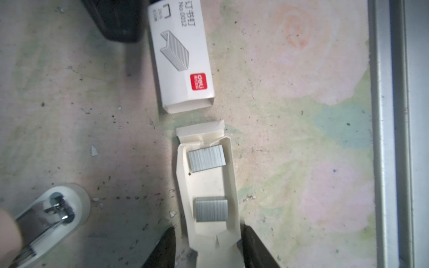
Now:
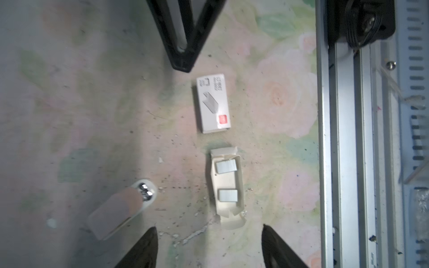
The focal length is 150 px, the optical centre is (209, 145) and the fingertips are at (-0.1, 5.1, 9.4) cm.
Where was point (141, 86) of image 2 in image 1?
[57, 25]
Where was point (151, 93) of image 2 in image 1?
[74, 35]
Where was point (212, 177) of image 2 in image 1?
[182, 178]
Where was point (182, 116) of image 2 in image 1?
[129, 74]
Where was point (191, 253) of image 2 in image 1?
out of view
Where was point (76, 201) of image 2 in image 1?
out of view
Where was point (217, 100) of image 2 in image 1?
[187, 45]
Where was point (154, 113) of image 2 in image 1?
[81, 71]
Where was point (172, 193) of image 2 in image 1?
[116, 208]
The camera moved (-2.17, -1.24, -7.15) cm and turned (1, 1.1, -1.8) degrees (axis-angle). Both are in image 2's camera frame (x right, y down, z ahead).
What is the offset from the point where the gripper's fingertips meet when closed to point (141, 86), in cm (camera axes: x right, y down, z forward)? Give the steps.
In image 1: (57, 25)
Lens distortion: small
Without the rotation = (57, 25) rotated by (-1, -1.1, 1.8) degrees = (57, 22)
Shift in x = 57 - 141 = -84 px
Pixels from centre = 57 - 209 = -152 px
Depth = (focal length * move right - pixels from centre * move ahead) / shift = (150 * (-2.17) - (-152) * (-7.15)) / (-84) = (-325.5 - 1086.8) / (-84) = -1412.3 / (-84) = 16.8 cm
Right of the camera: about -7.6 cm
Down from the camera: about -6.2 cm
Offset = (right, down, depth) - fingertips = (-7.6, -6.2, 16.8) - (-0.1, 5.1, 9.4) = (-7.5, -11.3, 7.4) cm
Between the fingers? no
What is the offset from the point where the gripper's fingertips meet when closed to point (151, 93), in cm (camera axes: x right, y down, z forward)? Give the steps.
In image 1: (74, 35)
Lens distortion: small
Without the rotation = (74, 35) rotated by (-1, -1.1, 1.8) degrees = (74, 33)
Shift in x = 74 - 151 = -77 px
Pixels from centre = 74 - 209 = -135 px
Depth = (focal length * move right - pixels from centre * move ahead) / shift = (150 * (-2.17) - (-135) * (-7.15)) / (-77) = (-325.5 - 965.25) / (-77) = -1290.75 / (-77) = 16.8 cm
Right of the camera: about -6.4 cm
Down from the camera: about -5.5 cm
Offset = (right, down, depth) - fingertips = (-6.4, -5.5, 16.8) - (-0.1, 5.1, 9.4) = (-6.3, -10.6, 7.4) cm
Between the fingers? no
